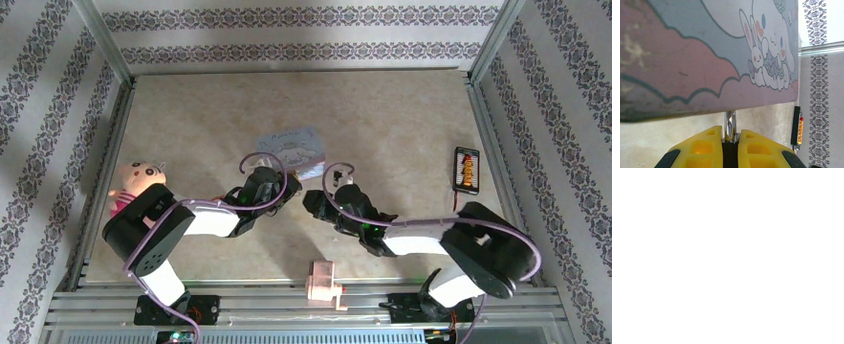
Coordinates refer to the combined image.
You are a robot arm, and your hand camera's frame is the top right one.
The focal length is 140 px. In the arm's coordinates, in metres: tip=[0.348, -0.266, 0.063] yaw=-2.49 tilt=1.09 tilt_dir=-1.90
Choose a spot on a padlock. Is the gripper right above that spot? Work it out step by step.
Padlock: at (731, 154)
Spot straight below the gripper: (683, 126)
Gap right in the picture ≈ -0.023 m (measured parallel to the ground, though from here the point appears right of the landing spot)
Gap up in the picture ≈ -0.002 m
Picture right, in the arm's axes = (cos(yaw), sin(yaw)) = (cos(-2.49), sin(-2.49)) = (-0.795, -0.606)
Picture up, in the arm's axes = (-sin(yaw), cos(yaw)) = (0.606, -0.795)
Move = gap right × picture right + gap up × picture up = -0.023 × (-0.795, -0.606) + (-0.002) × (0.606, -0.795) = (0.017, 0.016) m
Target = tip + move = (0.348, -0.266) + (0.017, 0.016) = (0.365, -0.250) m
Distance to move = √(0.017² + 0.016²) = 0.023 m
Lined up (within 0.02 m)? 0.023 ≥ 0.02, so no
